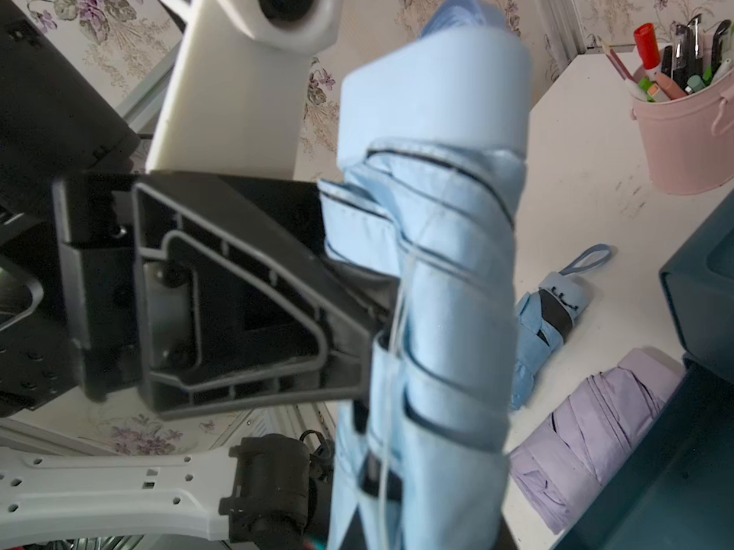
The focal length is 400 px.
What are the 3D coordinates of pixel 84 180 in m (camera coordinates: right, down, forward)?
(-0.077, -0.024, 0.122)

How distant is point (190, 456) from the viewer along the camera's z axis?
1.243 feet

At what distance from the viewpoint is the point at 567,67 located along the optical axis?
2.227 ft

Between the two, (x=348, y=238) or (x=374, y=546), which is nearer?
(x=374, y=546)

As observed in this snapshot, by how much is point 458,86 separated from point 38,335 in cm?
22.1

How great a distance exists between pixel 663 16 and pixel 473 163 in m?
0.747

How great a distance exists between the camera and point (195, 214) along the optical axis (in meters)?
0.105

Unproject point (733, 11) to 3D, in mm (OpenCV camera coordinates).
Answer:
(495, -333, 487)

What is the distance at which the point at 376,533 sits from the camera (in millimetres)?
63

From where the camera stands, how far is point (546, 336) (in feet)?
1.245

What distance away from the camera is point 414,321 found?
63 millimetres

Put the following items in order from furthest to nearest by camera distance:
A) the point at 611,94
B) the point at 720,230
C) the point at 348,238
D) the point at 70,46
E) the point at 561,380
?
the point at 611,94
the point at 70,46
the point at 561,380
the point at 720,230
the point at 348,238

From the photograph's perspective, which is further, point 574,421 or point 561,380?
point 561,380

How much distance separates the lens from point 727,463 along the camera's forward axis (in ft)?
0.667

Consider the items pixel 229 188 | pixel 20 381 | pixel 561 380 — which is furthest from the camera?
pixel 561 380

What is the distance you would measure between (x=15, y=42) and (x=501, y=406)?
0.632ft

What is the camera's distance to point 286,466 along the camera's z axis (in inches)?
15.24

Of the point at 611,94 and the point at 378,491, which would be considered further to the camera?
the point at 611,94

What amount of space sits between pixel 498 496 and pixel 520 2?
0.805 m

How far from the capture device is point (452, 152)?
0.212 ft

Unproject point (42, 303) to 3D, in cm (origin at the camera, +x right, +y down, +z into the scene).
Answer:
(-13.8, 1.2, 19.2)

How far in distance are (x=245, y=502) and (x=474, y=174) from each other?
1.225 ft

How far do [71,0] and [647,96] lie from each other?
2.006ft
